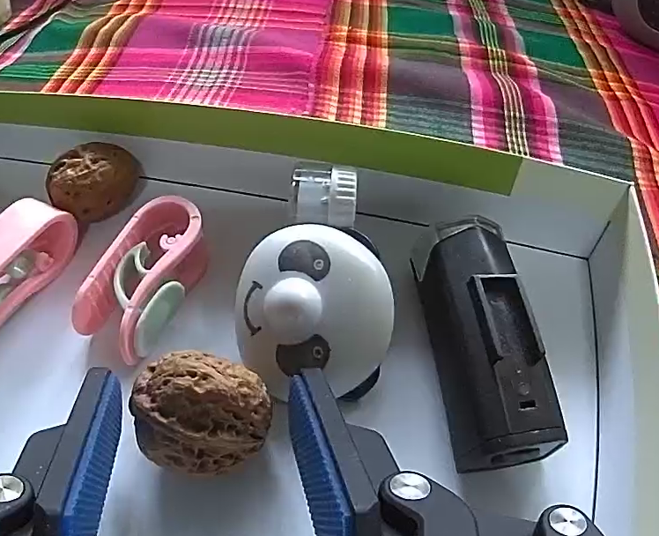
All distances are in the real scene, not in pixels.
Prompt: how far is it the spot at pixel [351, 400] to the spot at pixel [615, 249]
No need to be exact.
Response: 9cm

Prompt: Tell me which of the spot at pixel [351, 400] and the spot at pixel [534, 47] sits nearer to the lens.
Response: the spot at pixel [351, 400]

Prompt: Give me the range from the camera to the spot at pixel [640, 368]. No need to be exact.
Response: 12cm

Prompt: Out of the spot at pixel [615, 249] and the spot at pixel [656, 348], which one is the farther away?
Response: the spot at pixel [615, 249]

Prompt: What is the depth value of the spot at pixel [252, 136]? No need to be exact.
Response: 16cm

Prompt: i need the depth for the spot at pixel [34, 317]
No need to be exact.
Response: 14cm

